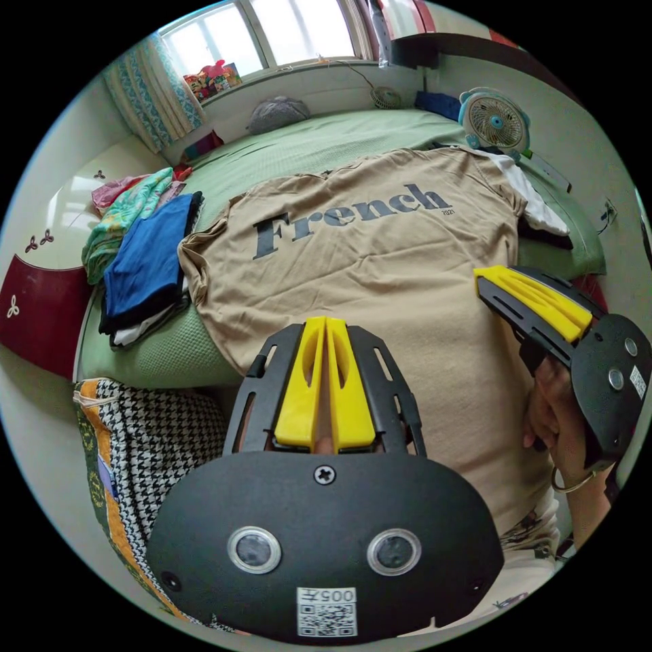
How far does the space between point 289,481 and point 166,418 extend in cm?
59.7

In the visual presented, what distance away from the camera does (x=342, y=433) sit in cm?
6.5

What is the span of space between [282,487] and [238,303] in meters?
0.280

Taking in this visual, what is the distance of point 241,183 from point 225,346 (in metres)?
0.468

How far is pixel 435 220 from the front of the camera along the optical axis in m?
0.251

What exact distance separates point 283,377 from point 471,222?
369 millimetres

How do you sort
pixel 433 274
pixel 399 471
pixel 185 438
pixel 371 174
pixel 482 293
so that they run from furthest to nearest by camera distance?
pixel 185 438 → pixel 371 174 → pixel 433 274 → pixel 482 293 → pixel 399 471

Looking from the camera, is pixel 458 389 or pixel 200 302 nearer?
pixel 458 389

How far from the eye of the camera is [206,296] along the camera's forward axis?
283 mm

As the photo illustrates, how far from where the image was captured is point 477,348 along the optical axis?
144 millimetres

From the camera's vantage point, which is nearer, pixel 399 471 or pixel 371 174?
pixel 399 471

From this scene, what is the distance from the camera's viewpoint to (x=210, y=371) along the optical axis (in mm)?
286

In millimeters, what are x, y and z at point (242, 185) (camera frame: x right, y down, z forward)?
(-235, -397, 399)

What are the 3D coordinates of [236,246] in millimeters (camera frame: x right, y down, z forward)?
(-171, -157, 310)

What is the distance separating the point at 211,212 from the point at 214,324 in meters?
0.333

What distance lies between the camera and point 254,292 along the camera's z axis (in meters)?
0.277

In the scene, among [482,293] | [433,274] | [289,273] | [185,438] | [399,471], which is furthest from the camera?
[185,438]

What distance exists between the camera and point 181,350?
27.7cm

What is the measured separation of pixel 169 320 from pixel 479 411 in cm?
47.9

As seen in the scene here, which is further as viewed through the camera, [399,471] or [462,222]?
[462,222]

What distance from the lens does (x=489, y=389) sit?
0.424ft

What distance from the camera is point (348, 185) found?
12.39 inches

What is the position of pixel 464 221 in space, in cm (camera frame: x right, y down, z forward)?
(23.1, -18.7, 24.1)
